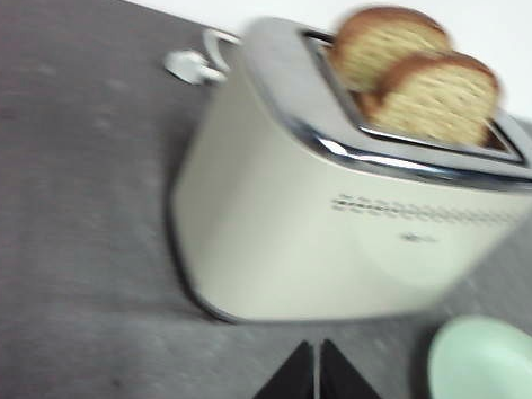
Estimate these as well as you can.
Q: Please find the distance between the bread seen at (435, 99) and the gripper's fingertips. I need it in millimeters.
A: 254 mm
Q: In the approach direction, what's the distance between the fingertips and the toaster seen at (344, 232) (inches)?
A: 7.8 in
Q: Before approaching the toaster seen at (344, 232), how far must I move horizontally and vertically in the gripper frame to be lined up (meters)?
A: 0.016 m to the right and 0.043 m down
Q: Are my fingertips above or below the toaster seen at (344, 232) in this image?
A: below
